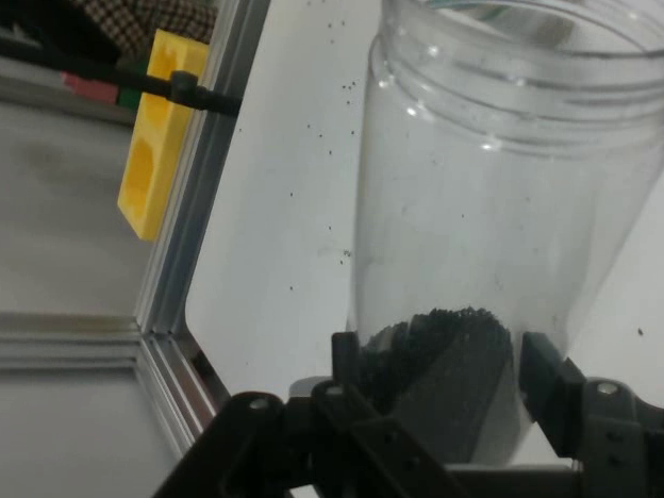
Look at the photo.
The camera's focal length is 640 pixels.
What distance separates the yellow block at (158, 130) from the camera? In cm, please. A rough figure will do.
Answer:
99 cm
At what distance from the camera does pixel (244, 229) appear? In cm, please. A rough figure will do.
Answer:
68 cm
Would pixel (654, 233) be farther from the viewpoint than pixel (318, 27)?
Answer:
No
